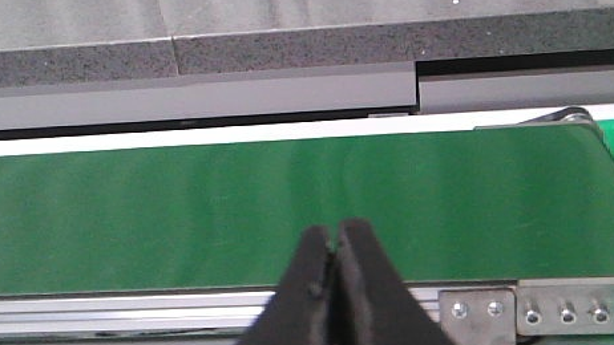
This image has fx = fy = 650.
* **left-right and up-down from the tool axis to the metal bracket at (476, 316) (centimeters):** 6.2 right, then 12.8 down
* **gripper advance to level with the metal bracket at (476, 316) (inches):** 5.7
